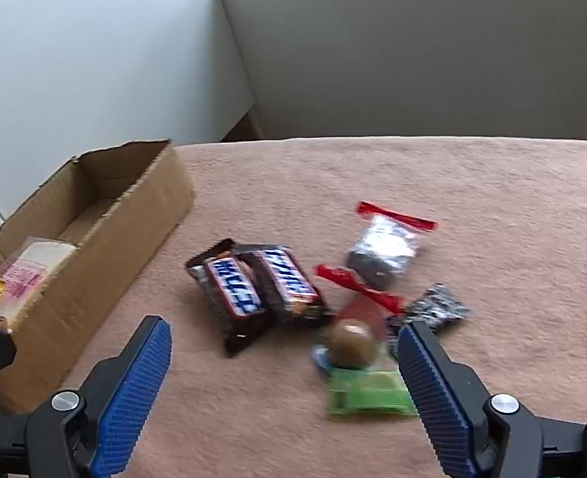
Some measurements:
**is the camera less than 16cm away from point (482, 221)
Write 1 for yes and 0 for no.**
0

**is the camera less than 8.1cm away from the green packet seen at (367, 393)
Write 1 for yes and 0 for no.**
0

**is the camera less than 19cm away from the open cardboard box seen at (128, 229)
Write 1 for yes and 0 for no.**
0

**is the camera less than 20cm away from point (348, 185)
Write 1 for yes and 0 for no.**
0

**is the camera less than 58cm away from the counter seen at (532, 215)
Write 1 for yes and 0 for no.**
1

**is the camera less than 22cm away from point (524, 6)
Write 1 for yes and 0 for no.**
0

